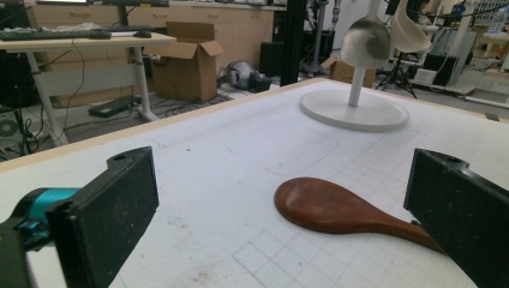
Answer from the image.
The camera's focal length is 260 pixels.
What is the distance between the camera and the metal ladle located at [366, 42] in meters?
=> 0.415 meters
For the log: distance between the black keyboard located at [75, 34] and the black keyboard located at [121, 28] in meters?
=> 0.326 meters
